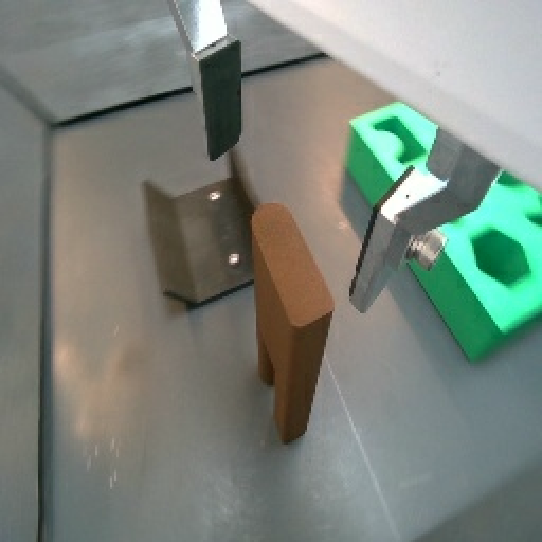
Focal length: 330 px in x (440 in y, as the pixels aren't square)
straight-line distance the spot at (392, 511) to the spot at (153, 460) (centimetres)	19.3
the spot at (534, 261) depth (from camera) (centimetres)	29.5
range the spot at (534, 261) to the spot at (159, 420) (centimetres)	34.9
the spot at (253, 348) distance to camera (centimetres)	31.6
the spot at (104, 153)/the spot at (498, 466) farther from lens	spot at (104, 153)
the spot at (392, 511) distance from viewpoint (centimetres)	25.4
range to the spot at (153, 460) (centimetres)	27.2
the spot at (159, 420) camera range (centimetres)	28.6
